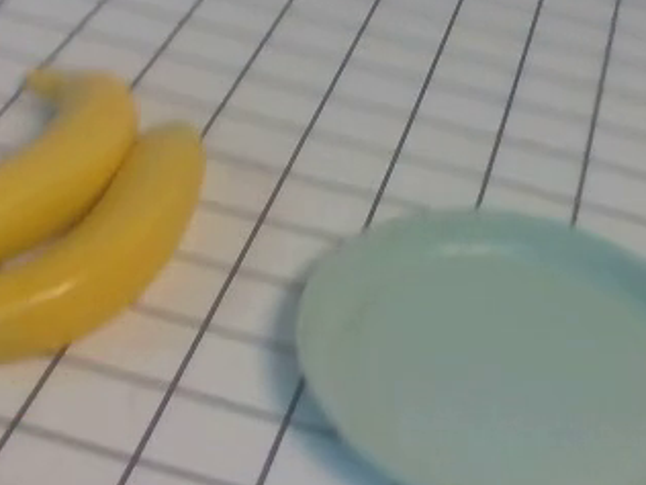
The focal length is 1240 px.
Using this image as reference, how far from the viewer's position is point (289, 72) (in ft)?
2.323

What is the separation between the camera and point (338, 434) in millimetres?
506

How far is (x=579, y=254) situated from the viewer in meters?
0.585

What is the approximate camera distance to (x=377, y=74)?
715 millimetres

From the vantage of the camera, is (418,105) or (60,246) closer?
(60,246)

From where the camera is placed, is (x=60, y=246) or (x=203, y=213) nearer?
(x=60, y=246)

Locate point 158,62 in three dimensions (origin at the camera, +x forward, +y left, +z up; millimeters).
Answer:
(703, 91, 100)

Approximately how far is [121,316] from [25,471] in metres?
0.089

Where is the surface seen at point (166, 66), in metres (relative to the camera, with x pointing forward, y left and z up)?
(0.702, 0.087, 0.098)

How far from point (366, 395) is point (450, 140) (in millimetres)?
202

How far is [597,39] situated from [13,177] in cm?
39.6

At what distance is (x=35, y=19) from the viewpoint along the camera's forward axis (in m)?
0.727

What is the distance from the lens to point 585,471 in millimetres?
498

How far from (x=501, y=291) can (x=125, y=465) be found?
0.632 ft

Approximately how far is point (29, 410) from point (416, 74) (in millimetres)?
321

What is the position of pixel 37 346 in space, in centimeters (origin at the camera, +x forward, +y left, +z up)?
(51.3, 11.6, -4.3)

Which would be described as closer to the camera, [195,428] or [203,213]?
[195,428]

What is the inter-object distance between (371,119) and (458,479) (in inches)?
9.91

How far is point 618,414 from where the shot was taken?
0.521m

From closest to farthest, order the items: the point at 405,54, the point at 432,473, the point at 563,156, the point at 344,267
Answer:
1. the point at 432,473
2. the point at 344,267
3. the point at 563,156
4. the point at 405,54

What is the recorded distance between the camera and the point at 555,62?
2.458 feet

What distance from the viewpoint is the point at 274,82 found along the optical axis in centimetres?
69.9

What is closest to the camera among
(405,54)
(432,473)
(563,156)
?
(432,473)
